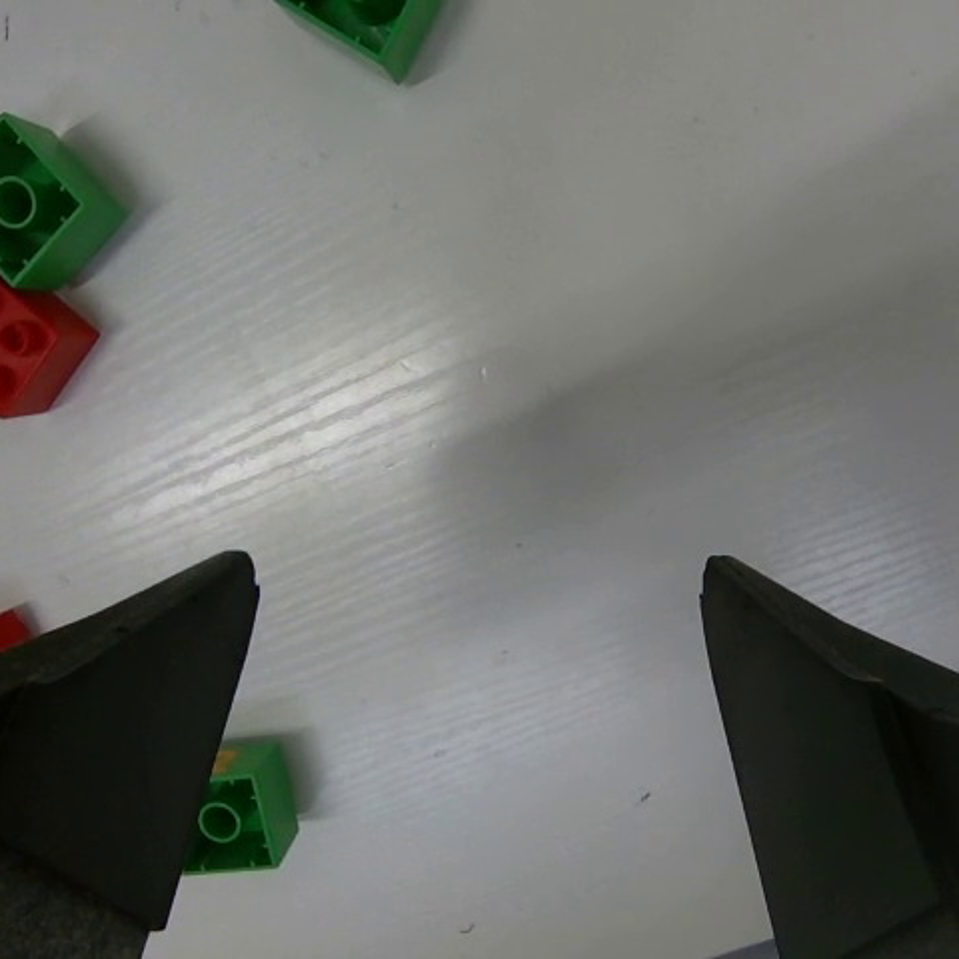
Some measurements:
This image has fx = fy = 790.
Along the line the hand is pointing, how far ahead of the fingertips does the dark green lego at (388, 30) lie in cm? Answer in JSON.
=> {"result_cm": 13.4}
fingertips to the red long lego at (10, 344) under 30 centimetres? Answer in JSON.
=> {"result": true}
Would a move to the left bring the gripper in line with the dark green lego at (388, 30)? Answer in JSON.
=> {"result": true}
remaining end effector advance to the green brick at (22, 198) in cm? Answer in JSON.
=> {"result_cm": 11.0}
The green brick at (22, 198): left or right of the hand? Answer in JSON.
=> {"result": "left"}
